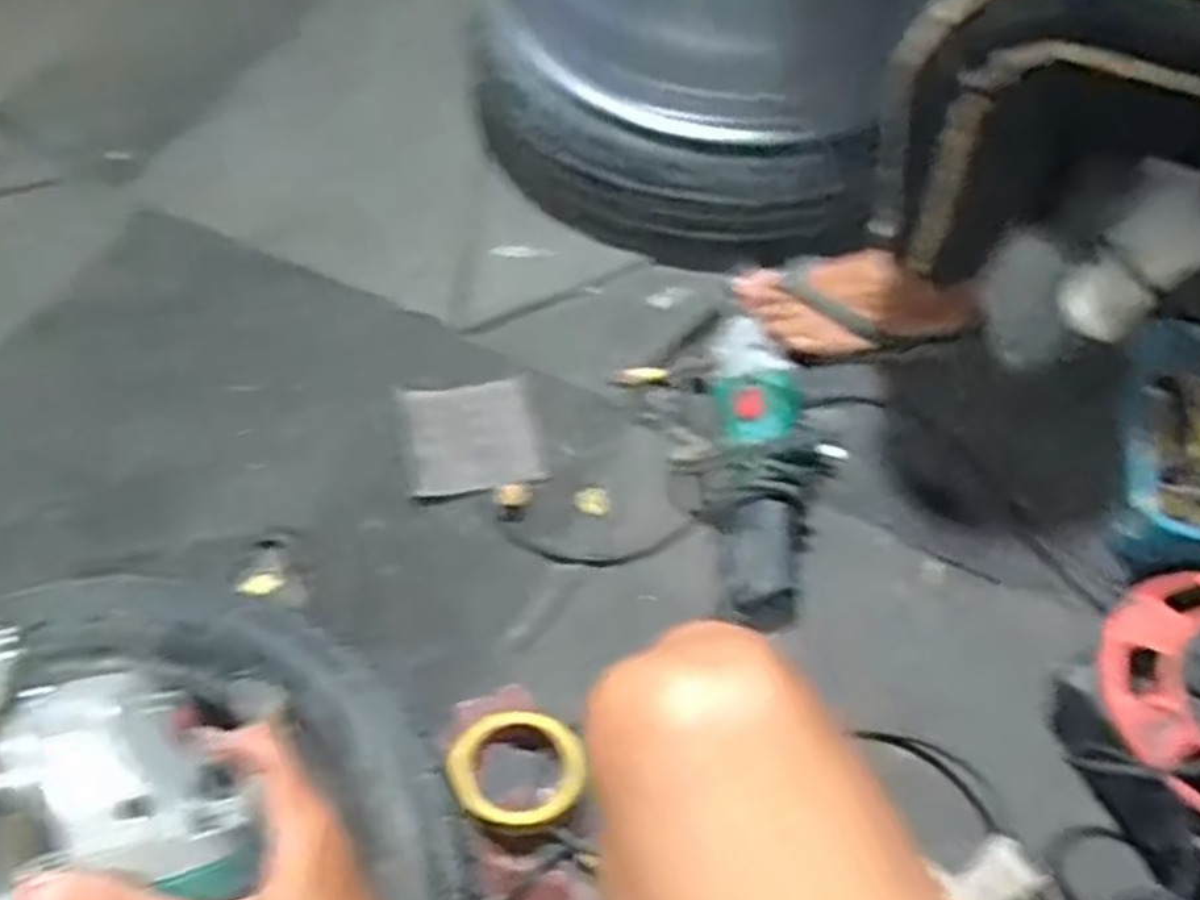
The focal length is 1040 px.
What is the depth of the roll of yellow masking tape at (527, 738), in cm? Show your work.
Opposite edges: (445, 774), (587, 774)
Physical size ≈ 10.6 cm
Apparent size = 587 - 445 = 142 px
Depth = focal length · physical size / apparent size = 1040 · 10.6 / 142 = 77.6 cm
